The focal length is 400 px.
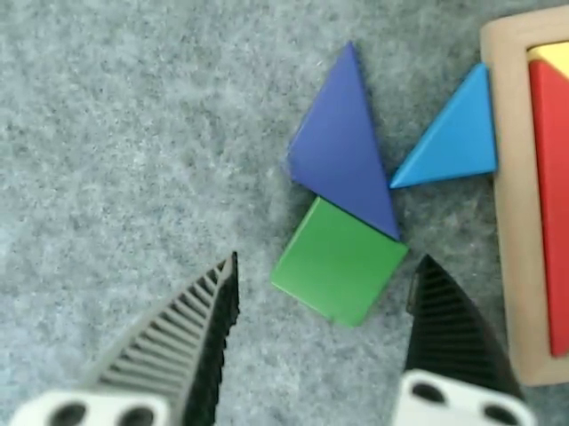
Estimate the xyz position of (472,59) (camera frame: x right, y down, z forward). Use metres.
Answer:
(0.063, -0.052, 0.135)

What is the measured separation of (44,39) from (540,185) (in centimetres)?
17.8

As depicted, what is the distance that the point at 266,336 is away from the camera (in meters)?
0.153

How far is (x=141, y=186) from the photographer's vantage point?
150 millimetres

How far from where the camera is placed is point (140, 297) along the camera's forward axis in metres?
0.155

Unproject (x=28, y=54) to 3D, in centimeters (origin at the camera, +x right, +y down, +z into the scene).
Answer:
(-9.3, -5.8, 14.6)

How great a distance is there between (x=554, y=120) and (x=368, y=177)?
0.060 metres

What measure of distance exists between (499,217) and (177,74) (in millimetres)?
123

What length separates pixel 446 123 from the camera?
0.130 m

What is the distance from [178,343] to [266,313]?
0.215 ft

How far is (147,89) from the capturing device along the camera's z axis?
144 mm

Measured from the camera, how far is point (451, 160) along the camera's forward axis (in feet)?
0.430

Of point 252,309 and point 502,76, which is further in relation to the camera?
point 252,309

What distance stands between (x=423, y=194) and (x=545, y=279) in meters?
0.048

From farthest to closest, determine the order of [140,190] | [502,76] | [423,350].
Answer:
[140,190]
[502,76]
[423,350]

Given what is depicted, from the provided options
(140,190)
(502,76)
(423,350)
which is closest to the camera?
(423,350)

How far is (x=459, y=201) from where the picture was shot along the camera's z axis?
14.1 cm

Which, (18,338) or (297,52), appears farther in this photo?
(18,338)

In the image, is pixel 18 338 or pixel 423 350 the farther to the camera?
pixel 18 338

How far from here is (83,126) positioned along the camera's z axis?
148mm

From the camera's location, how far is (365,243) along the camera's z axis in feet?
0.445

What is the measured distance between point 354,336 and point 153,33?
13.2 centimetres

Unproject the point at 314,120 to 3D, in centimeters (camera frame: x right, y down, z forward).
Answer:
(1.0, -3.1, 13.2)
